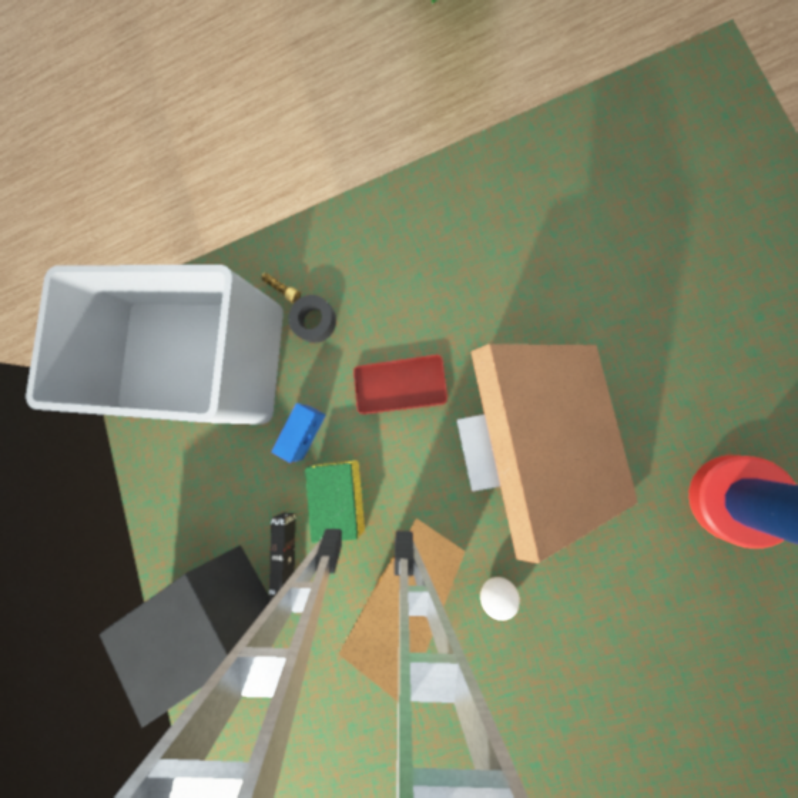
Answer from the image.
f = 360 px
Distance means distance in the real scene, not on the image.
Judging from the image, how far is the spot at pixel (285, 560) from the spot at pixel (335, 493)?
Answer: 103 mm
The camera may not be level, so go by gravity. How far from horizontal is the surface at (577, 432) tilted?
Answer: 44 degrees
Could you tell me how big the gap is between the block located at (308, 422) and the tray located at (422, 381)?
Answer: 43 mm
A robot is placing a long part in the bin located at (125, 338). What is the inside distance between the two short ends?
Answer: 221 mm
